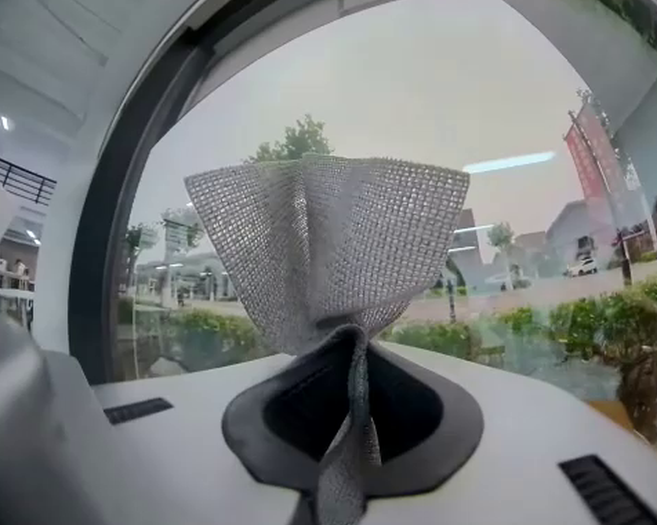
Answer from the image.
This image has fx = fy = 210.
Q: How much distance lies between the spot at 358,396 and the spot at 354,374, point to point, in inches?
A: about 0.4 in
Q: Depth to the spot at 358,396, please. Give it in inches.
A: about 3.1 in
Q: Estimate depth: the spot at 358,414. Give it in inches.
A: about 3.1 in
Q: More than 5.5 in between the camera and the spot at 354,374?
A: no
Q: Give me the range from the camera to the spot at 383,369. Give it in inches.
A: about 2.9 in
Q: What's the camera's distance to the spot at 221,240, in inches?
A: about 3.6 in
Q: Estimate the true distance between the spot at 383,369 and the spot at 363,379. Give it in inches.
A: about 0.4 in
